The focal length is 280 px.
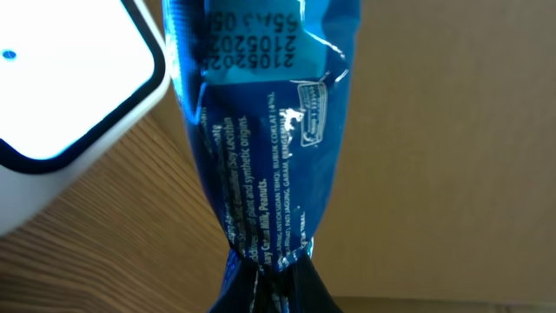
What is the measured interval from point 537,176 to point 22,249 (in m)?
0.460

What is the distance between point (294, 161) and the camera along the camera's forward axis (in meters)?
0.066

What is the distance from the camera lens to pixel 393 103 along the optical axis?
0.836 feet

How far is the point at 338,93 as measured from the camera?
6.5 cm

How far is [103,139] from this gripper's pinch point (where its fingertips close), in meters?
0.093

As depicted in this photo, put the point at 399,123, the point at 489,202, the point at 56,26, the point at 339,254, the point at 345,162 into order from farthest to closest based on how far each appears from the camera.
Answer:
the point at 339,254, the point at 489,202, the point at 345,162, the point at 399,123, the point at 56,26

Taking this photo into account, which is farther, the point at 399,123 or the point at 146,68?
the point at 399,123

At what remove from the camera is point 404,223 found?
411 mm

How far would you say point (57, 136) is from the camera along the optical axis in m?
0.110

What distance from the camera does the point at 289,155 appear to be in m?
0.065

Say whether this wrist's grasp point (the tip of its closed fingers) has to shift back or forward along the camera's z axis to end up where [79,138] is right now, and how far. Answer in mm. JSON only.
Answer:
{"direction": "forward", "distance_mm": 22}

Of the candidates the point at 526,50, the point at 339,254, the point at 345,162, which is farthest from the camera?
the point at 339,254

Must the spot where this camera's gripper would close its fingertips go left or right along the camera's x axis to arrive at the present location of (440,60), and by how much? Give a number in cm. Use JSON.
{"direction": "right", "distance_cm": 13.0}

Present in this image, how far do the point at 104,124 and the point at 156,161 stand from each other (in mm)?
141

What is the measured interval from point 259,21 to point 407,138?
10.55 inches

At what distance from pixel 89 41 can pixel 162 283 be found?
0.685 feet

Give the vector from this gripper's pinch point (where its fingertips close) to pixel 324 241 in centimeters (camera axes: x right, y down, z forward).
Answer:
(8.2, 10.9, 37.6)

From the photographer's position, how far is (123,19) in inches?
5.08

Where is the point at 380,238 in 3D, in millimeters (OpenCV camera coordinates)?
(169, 134, 450)

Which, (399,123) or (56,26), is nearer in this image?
(56,26)

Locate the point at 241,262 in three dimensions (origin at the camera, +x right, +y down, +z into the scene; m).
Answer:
(-0.009, 0.029, 0.075)

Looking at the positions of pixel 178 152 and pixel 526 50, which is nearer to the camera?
pixel 526 50

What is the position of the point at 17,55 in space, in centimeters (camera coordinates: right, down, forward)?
(-9.0, -3.5, 9.8)

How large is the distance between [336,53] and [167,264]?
10.07 inches

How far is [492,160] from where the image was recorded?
11.77 inches

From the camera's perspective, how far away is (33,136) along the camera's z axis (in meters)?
0.103

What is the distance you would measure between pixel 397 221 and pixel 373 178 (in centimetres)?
11.2
